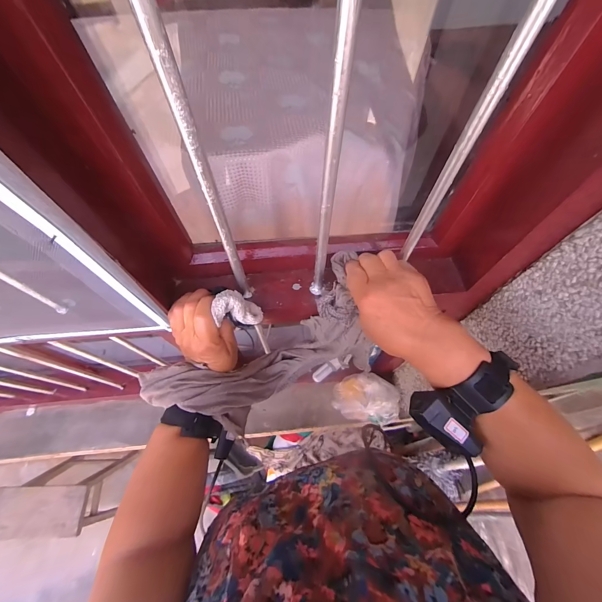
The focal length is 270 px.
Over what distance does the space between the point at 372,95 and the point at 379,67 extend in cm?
11.9

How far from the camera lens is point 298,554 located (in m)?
0.23

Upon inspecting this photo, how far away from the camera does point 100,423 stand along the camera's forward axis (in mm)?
813

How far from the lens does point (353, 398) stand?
74.8 centimetres

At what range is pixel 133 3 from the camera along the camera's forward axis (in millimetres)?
123

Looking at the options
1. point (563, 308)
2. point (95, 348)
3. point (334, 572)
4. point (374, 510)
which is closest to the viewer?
point (334, 572)

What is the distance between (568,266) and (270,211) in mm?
375

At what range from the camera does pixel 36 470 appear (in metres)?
1.77

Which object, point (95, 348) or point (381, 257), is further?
point (95, 348)

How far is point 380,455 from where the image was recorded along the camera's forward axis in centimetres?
31.8

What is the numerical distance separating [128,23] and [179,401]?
0.62m

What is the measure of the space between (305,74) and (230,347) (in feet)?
1.57

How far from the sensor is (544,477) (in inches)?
9.26

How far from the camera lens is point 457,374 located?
0.26 metres

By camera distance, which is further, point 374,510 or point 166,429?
point 166,429

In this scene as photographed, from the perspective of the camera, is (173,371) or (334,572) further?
(173,371)

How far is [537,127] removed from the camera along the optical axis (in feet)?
0.75

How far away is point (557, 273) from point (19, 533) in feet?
6.36

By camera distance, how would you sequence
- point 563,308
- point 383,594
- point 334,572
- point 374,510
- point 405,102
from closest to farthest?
point 383,594 → point 334,572 → point 374,510 → point 563,308 → point 405,102

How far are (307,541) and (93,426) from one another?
33.86 inches

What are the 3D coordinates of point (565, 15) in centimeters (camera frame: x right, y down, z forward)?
(17.7, -19.1, 18.3)

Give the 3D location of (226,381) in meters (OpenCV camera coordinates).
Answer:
(-0.097, 0.104, 0.354)

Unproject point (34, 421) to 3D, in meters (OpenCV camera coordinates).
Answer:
(-0.827, 0.373, 0.850)
